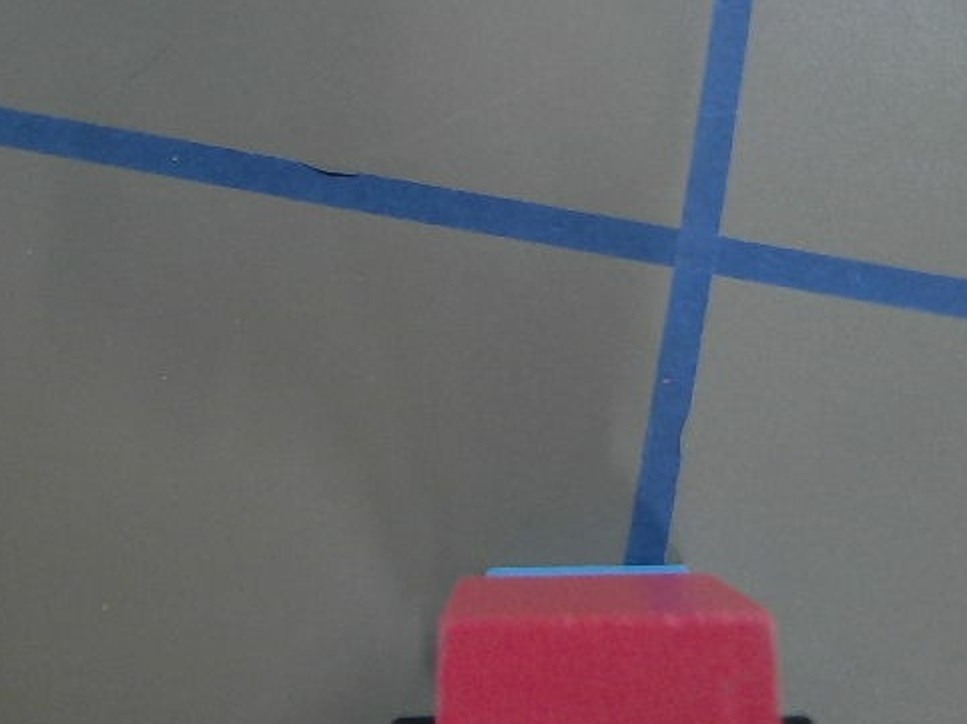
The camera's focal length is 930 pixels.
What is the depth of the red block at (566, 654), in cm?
14.7
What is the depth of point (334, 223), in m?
0.24
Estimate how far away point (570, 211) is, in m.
0.24
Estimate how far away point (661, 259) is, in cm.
23.8
